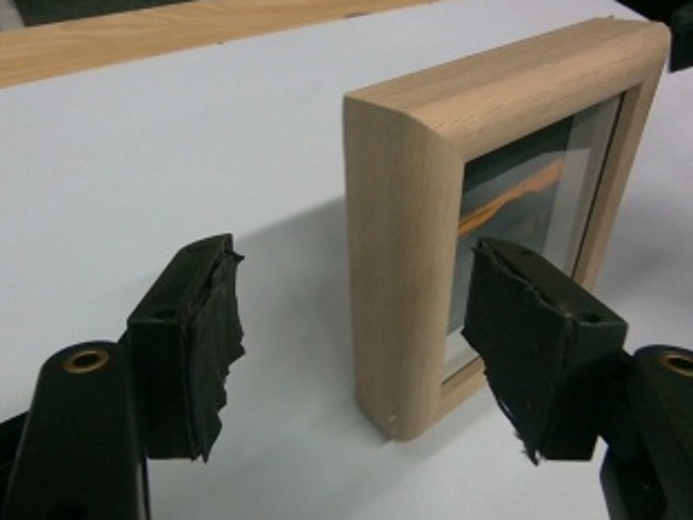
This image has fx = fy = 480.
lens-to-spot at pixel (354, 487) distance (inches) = 6.8
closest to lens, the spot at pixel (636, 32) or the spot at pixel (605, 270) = spot at pixel (636, 32)
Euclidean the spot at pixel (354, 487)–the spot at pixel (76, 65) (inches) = 12.6
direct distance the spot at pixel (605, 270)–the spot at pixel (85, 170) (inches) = 11.0
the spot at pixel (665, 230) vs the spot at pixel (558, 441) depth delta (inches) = 8.5
